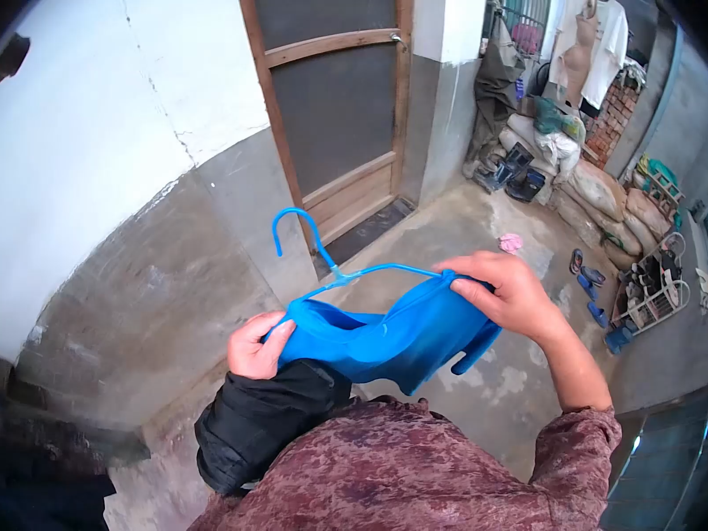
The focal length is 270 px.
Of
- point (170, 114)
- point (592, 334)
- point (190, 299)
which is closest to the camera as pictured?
point (170, 114)

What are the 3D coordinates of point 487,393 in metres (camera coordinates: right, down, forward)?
(0.755, 0.704, 1.258)

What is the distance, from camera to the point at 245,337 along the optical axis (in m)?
0.296

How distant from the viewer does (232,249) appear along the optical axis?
37.62 inches

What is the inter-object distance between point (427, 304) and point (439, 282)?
0.033m

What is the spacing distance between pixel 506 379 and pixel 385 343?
135.1cm

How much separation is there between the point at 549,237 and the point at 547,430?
6.425ft

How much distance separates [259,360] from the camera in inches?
11.49

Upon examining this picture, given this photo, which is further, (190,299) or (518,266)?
(190,299)

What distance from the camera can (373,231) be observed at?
173.7 centimetres

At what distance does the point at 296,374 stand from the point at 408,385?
0.519 meters

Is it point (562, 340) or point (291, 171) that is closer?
point (562, 340)

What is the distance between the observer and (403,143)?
144.4cm

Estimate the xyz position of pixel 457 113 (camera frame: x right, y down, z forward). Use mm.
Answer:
(598, -887, 1319)

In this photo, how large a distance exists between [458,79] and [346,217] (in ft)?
3.387

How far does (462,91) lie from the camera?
3.910ft

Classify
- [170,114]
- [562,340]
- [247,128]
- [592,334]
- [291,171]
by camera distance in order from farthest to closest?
[592,334]
[291,171]
[247,128]
[170,114]
[562,340]

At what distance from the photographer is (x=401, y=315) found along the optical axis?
0.310 m

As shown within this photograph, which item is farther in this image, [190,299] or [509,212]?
[509,212]

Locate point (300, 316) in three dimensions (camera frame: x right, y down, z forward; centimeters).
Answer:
(-6.1, 5.7, 30.1)

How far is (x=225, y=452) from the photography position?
24.6 cm

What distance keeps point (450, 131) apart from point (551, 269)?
1213mm

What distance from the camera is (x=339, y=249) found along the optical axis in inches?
66.02
